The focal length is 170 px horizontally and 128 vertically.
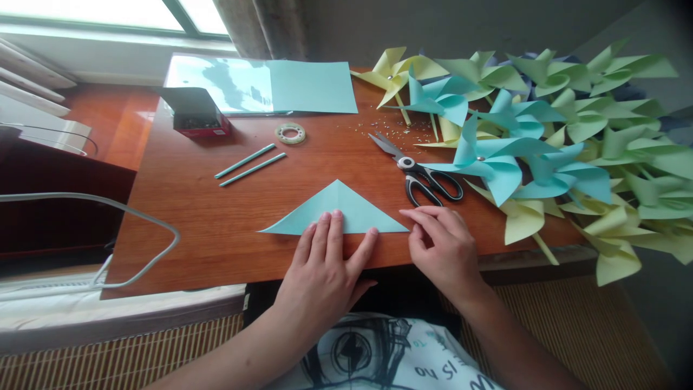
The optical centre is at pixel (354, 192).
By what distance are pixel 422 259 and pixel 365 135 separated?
10.16 inches

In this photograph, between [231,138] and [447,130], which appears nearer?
[231,138]

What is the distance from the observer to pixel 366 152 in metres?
0.282

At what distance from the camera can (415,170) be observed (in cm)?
27.5

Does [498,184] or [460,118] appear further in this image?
[460,118]

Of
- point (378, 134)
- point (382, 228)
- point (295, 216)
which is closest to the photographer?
point (295, 216)

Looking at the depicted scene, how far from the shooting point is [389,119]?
31.2cm

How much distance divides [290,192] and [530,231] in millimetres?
356

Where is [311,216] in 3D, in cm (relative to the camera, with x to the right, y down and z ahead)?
(-5.9, 4.4, 23.4)

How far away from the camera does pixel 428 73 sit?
30.8 cm

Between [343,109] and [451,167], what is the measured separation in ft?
0.745

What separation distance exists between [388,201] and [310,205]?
116 millimetres

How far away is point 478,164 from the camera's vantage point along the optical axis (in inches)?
10.32

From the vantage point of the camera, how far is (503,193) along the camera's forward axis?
24.7 centimetres

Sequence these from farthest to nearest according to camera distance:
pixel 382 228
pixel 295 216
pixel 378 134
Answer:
pixel 378 134 > pixel 382 228 > pixel 295 216

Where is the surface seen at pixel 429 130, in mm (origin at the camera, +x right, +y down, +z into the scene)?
(137, -150, 317)

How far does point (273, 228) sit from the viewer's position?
207 mm

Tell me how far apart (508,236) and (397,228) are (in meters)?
0.173

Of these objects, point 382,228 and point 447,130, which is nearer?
point 382,228

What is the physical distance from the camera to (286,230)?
21.5 centimetres

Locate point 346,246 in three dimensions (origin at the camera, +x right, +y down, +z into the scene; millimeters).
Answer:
(-11, 96, 228)

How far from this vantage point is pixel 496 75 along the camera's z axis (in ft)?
1.069

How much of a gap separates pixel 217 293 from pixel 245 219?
0.346m
